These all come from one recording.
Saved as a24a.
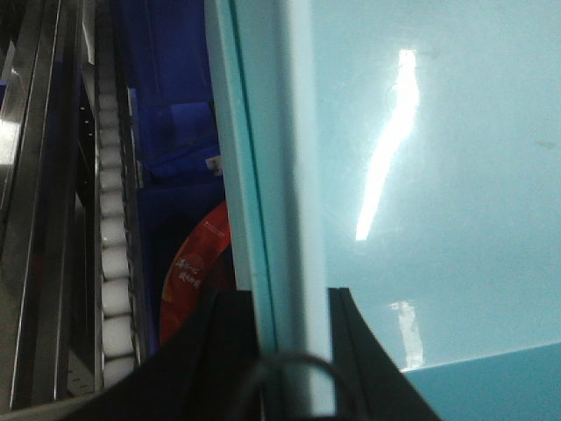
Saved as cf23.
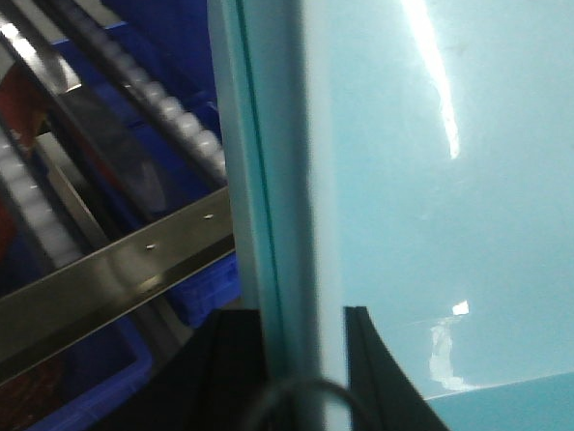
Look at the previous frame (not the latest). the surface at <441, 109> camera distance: 19.7 cm
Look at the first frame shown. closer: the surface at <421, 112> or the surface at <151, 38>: The surface at <421, 112>
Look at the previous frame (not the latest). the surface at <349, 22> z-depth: 18.1 cm
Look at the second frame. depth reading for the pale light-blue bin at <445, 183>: 16.0 cm
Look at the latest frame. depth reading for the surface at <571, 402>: 19.6 cm
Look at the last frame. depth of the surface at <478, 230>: 17.2 cm
